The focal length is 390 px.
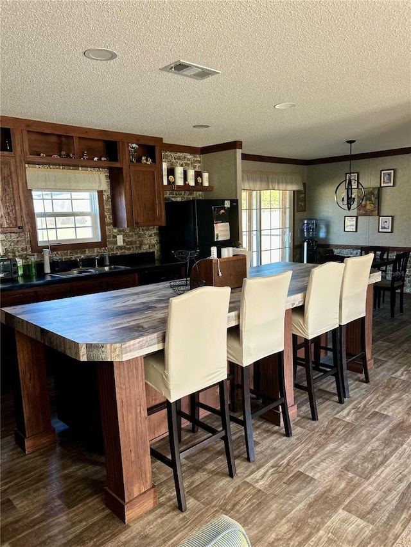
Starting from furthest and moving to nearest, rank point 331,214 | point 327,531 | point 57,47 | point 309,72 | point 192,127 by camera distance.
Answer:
1. point 331,214
2. point 192,127
3. point 309,72
4. point 57,47
5. point 327,531

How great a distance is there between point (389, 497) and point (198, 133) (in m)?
4.11

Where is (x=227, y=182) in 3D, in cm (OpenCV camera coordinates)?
(31, -130, 561)

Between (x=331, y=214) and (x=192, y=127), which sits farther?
(x=331, y=214)

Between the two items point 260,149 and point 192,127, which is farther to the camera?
point 260,149

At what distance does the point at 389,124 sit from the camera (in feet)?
15.2

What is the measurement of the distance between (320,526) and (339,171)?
261 inches

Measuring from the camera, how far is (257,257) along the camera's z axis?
23.6 feet

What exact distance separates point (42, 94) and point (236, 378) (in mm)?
2690

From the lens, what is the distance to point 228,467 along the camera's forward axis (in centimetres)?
233

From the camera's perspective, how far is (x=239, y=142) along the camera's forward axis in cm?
538

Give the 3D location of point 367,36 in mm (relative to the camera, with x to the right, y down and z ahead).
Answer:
(930, -1359, 2260)

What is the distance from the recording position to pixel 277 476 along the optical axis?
229 cm

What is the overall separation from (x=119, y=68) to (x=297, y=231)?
19.1 ft

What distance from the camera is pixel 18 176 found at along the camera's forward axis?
3.96 m

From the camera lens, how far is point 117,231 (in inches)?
201

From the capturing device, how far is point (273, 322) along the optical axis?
248 cm

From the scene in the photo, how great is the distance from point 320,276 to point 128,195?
113 inches

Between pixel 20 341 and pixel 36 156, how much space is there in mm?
2345

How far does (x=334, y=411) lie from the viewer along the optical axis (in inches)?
120

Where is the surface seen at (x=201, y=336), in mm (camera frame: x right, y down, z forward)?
(-18, 332, 2057)

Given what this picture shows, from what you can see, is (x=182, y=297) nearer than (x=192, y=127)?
Yes

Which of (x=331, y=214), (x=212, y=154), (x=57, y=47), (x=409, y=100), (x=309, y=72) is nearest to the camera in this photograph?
(x=57, y=47)
